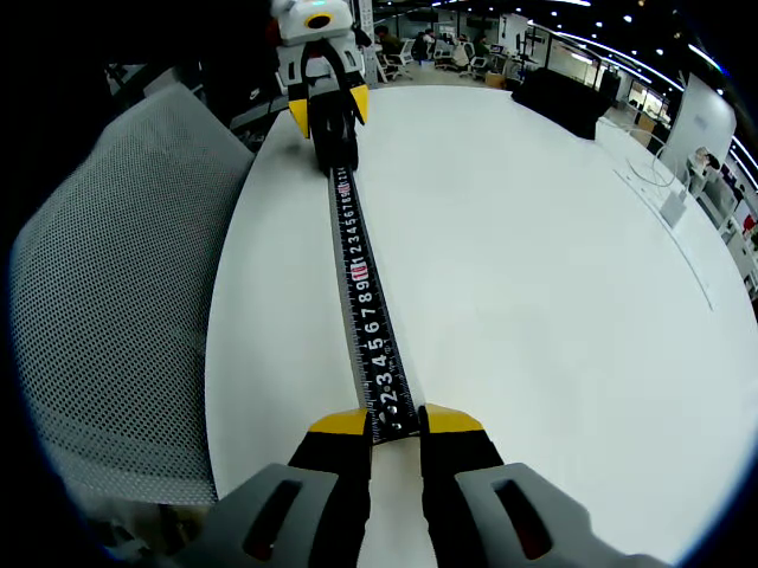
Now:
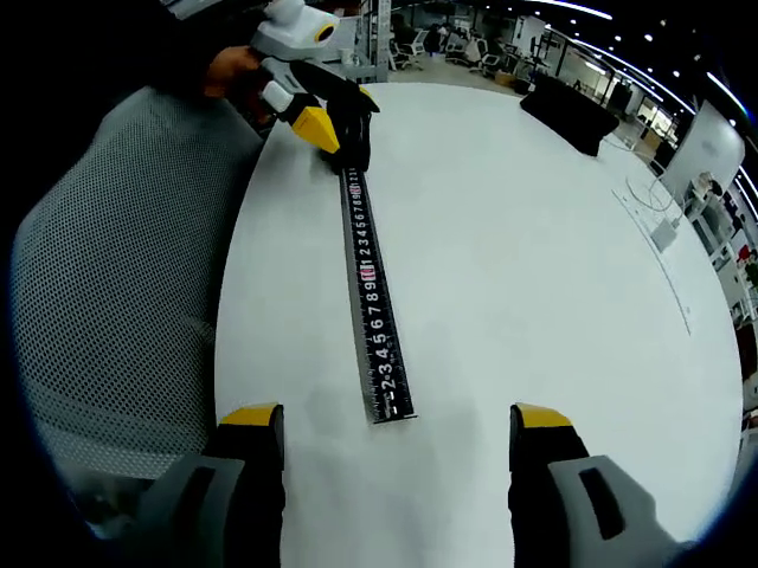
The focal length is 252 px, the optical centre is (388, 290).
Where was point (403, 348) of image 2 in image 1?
[402, 353]
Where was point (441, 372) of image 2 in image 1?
[446, 375]
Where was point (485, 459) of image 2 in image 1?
hidden
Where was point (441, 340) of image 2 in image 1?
[444, 339]
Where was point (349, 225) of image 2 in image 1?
[338, 223]
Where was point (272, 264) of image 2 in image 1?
[263, 272]
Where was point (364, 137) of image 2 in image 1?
[349, 135]
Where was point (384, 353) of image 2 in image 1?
[382, 360]
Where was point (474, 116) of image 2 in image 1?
[465, 112]
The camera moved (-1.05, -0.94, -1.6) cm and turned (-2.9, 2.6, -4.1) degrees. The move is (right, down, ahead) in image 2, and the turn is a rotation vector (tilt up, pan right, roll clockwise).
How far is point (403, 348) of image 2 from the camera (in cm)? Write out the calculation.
Same point in image 1: (402, 353)
Lens distortion: small
With the camera's turn undone = (402, 353) rotated by (2.9, -2.6, 4.1) degrees = (386, 340)
Parallax in x = 386 − 403 = -17 px
Pixels from centre = 386 − 388 = -2 px
Depth = (focal length × move right − pixels from centre × move ahead) ÷ parallax = (252 × (-1.05) − (-2) × (-1.6)) ÷ (-17) = (-264.6 − 3.2) ÷ (-17) = -267.8 ÷ (-17) = 15.8 cm
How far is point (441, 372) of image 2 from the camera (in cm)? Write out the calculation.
Same point in image 1: (446, 375)
Lens distortion: small
With the camera's turn undone = (446, 375) rotated by (2.9, -2.6, 4.1) degrees = (428, 364)
Parallax in x = 428 − 441 = -13 px
Pixels from centre = 428 − 388 = 40 px
Depth = (focal length × move right − pixels from centre × move ahead) ÷ parallax = (252 × (-1.05) − 40 × (-1.6)) ÷ (-13) = (-264.6 − (-64)) ÷ (-13) = -200.6 ÷ (-13) = 15.4 cm
